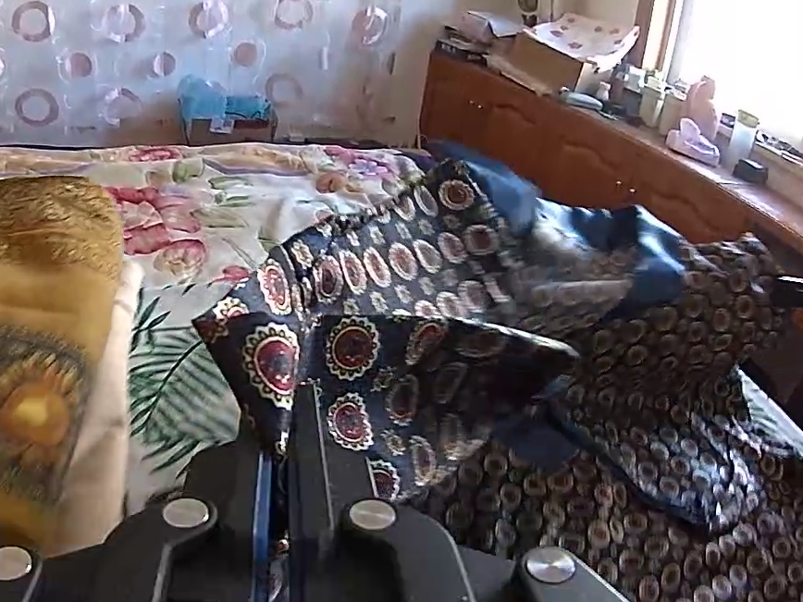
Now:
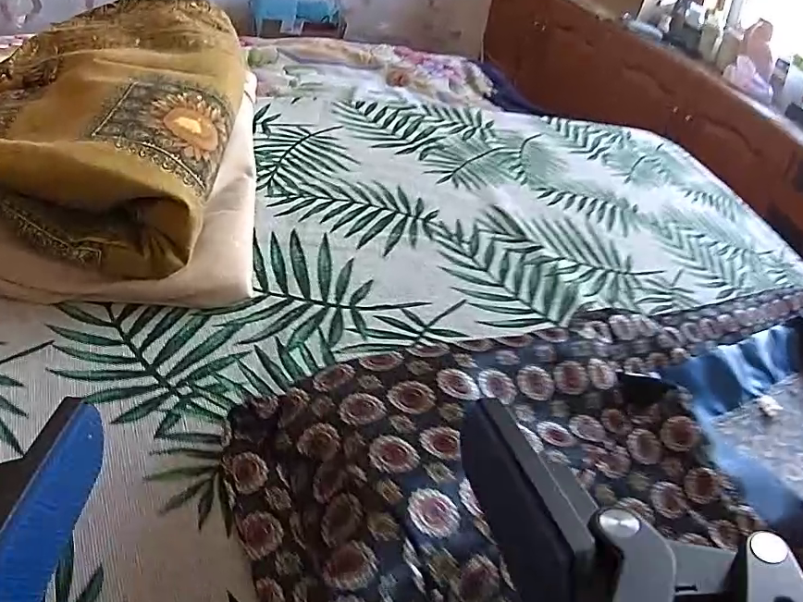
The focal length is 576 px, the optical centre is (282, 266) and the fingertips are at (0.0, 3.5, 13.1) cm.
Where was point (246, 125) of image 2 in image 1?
[115, 361]
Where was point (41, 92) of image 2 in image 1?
out of view
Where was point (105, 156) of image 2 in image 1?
out of view
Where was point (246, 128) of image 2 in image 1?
[115, 365]
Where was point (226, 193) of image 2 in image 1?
[88, 461]
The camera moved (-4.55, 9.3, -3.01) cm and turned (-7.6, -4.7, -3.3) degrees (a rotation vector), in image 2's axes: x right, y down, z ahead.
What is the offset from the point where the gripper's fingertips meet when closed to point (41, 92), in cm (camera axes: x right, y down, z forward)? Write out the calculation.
Same point in image 1: out of view, so can't triangulate
Estimated depth ≈ 30.6 cm
Right of the camera ≈ -14.2 cm
Down from the camera ≈ -10.2 cm
Offset = (right, down, depth) − fingertips = (-14.2, -10.2, 30.6) − (0.0, 3.5, 13.1) = (-14.2, -13.7, 17.5) cm
Between the fingers? no
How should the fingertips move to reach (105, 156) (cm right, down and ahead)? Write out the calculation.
Same point in image 1: out of view, so can't triangulate
Estimated depth ≈ 22.2 cm
Right of the camera ≈ -7.1 cm
Down from the camera ≈ -4.4 cm
Offset = (right, down, depth) − fingertips = (-7.1, -4.4, 22.2) − (0.0, 3.5, 13.1) = (-7.1, -7.9, 9.1) cm
Between the fingers? no
